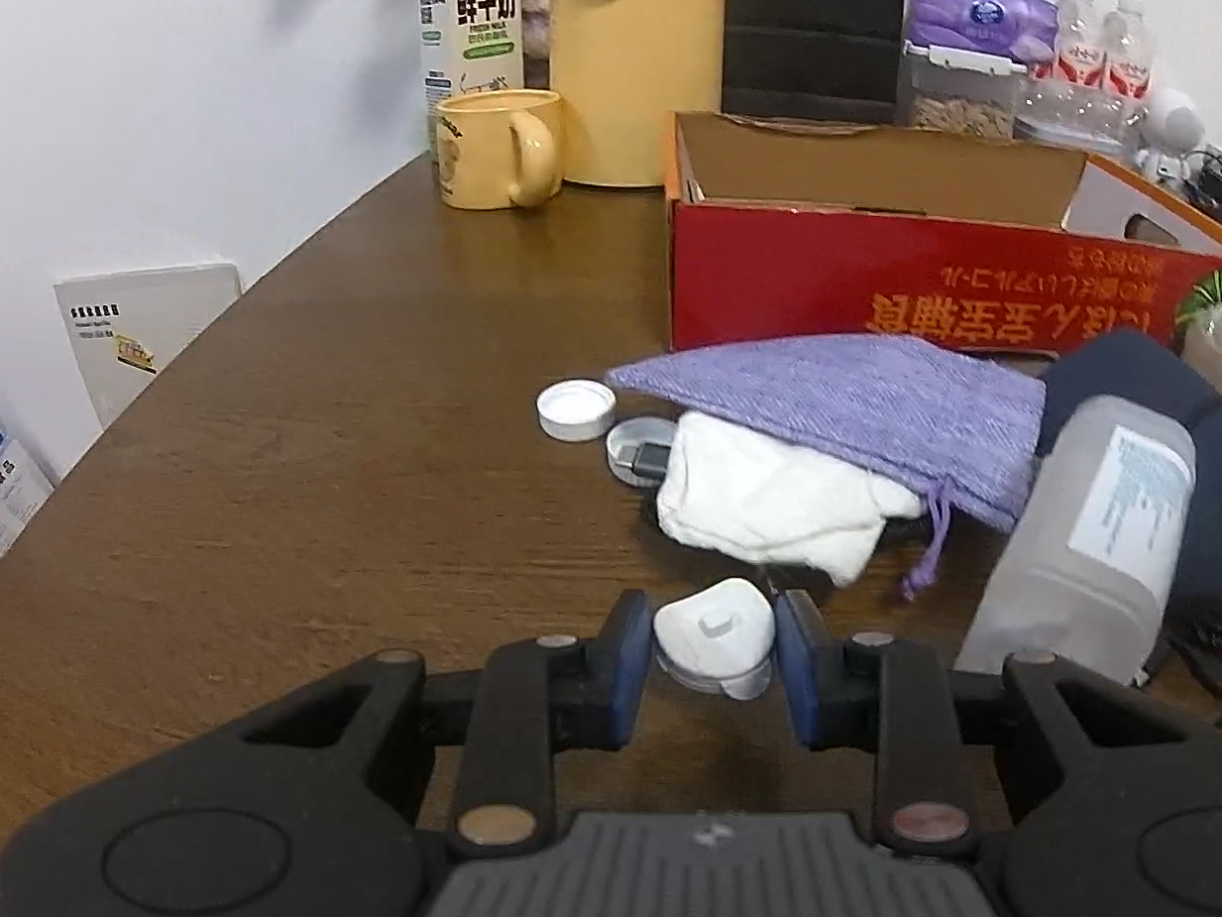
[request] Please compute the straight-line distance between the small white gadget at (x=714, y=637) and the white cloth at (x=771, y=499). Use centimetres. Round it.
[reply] About 7 centimetres.
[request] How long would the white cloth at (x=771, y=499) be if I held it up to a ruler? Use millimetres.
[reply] About 61 millimetres.
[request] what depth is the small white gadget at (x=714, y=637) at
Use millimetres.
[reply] About 133 millimetres.
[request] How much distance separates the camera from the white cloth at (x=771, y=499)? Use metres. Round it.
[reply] About 0.20 metres.
